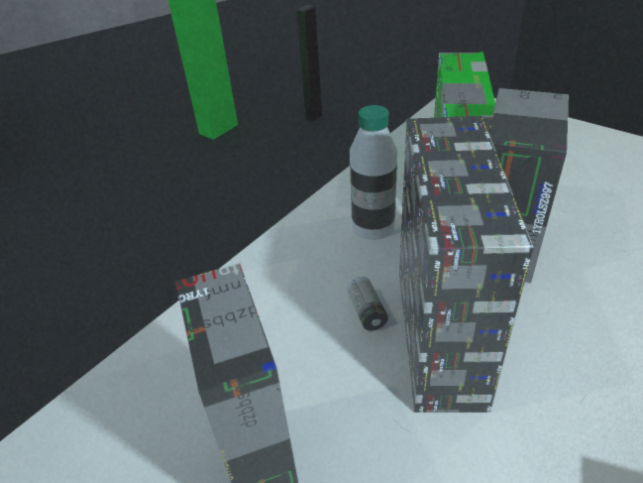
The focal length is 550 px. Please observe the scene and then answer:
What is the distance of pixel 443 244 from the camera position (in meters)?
0.34

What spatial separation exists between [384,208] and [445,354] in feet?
0.75

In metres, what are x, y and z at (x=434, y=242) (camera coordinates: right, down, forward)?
(0.070, 0.001, 0.341)

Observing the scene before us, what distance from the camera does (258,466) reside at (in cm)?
34.2

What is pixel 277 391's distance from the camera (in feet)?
0.98

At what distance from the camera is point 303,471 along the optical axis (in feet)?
1.40

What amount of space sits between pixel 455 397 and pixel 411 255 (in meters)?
0.12

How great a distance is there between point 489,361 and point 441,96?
1.262ft

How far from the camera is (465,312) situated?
37.5cm

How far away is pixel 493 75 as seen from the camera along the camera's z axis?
2.53 m

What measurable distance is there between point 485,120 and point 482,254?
32.3cm

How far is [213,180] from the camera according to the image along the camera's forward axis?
202.9 centimetres

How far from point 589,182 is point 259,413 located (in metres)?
0.55

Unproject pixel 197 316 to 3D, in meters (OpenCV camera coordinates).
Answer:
(-0.072, 0.044, 0.316)

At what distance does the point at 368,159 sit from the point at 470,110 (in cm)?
15.4

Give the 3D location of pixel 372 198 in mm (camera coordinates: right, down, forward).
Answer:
(54, -46, 588)

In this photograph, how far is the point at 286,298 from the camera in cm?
56.6

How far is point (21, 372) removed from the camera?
1416 millimetres
